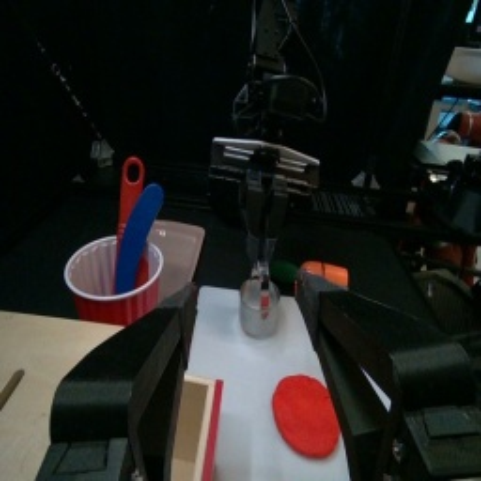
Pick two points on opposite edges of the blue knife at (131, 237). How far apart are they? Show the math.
True span ≈ 2.6 cm
Endpoints: (122, 234), (145, 242)
Apparent span = √((145 - 122)² + (242 - 234)²) = 24 px
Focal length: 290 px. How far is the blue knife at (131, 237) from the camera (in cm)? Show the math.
Distance = focal length · true span / apparent span = 290 · 2.6 / 24 = 31.4 cm
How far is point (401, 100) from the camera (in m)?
0.905
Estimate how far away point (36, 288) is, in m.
0.449
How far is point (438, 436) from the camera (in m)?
0.058
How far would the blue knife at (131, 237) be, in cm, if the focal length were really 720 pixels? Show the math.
Distance = focal length · true span / apparent span = 720 · 2.6 / 24 = 78.0 cm
